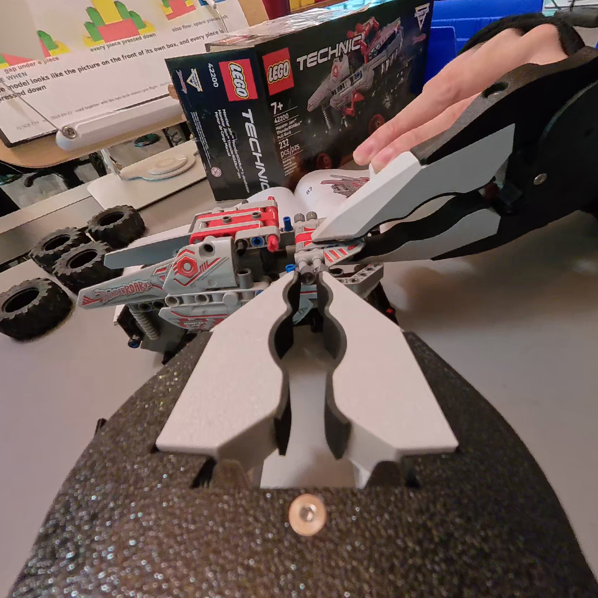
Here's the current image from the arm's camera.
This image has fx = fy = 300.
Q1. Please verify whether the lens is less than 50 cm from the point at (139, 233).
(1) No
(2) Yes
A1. 2

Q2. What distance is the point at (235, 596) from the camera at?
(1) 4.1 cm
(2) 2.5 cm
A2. 1

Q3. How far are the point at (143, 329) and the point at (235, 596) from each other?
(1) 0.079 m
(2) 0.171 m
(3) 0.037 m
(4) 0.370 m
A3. 2

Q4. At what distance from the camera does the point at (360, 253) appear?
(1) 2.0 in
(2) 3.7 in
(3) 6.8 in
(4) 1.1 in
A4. 3

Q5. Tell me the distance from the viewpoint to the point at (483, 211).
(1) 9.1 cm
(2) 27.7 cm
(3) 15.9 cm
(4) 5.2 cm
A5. 3

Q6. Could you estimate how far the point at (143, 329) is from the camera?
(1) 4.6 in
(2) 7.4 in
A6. 2

